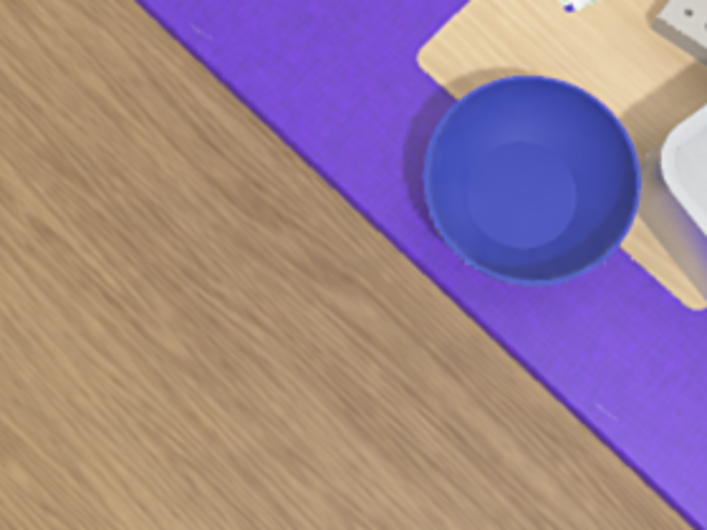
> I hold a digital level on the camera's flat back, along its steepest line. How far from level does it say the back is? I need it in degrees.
10
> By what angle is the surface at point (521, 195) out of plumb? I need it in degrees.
90
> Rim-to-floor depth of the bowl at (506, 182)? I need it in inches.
1.7
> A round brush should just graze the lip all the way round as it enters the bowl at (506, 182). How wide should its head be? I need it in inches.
5.3
